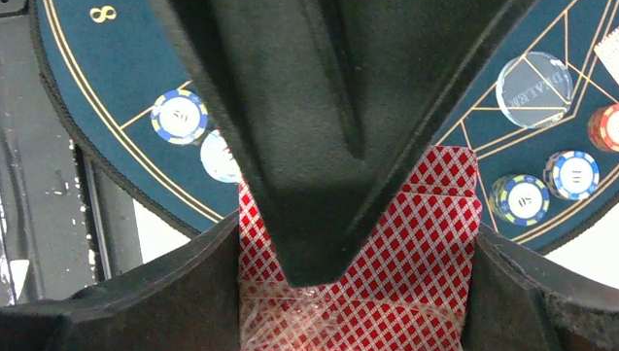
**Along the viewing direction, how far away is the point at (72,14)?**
32.3 cm

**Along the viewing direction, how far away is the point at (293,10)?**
6.8 cm

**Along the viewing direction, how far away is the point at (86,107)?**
33.3 cm

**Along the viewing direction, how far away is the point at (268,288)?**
12.4 cm

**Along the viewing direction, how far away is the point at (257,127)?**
8.0 cm

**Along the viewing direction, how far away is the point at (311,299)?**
12.2 cm

